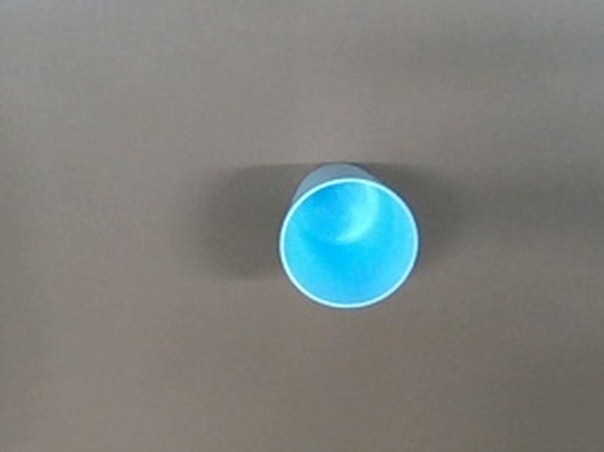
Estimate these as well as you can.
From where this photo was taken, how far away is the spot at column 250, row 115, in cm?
Looks like 53.4 cm.

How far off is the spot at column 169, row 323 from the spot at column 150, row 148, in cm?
It's about 12.3 cm.

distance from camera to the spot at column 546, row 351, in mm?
About 599 mm.

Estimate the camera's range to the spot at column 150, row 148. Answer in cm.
The depth is 53.5 cm.

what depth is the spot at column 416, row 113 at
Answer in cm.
Around 54.2 cm.

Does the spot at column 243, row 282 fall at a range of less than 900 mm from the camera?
Yep

